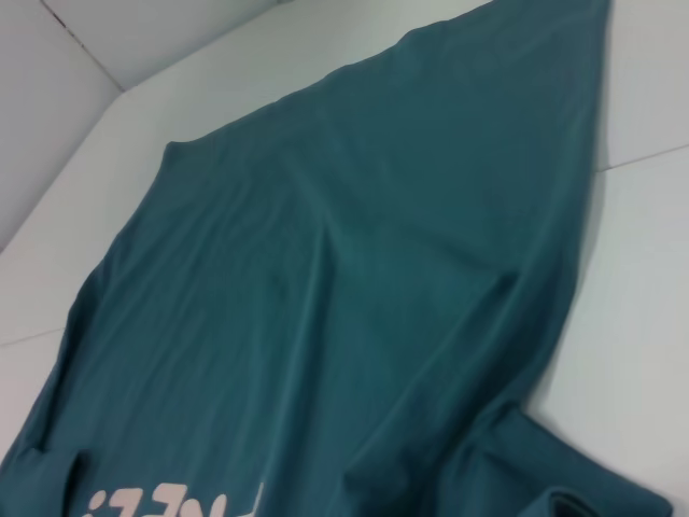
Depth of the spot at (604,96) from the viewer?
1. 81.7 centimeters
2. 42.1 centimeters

2

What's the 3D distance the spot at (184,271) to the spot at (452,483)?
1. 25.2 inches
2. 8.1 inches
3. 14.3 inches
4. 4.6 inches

3

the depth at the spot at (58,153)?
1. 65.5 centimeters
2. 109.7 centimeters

2

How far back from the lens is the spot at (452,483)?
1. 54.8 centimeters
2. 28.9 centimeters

2

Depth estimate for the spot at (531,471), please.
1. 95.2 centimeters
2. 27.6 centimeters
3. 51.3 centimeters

2

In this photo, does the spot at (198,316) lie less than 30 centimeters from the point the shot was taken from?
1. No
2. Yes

1

